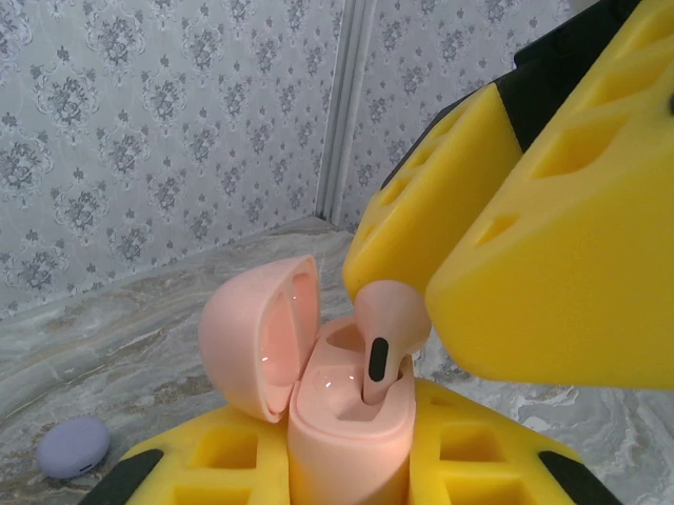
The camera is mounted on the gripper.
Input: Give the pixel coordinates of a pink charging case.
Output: (x=348, y=420)
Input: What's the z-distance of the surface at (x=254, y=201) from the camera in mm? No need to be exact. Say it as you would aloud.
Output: seven hundred forty-four millimetres
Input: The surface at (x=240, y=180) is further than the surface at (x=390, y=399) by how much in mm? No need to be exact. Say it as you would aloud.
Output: six hundred thirty-two millimetres
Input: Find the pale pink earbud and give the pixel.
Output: (x=388, y=321)
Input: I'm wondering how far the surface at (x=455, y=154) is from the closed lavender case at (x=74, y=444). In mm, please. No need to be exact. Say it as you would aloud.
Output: three hundred seventy-three millimetres
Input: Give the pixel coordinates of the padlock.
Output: padlock not found
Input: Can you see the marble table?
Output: yes
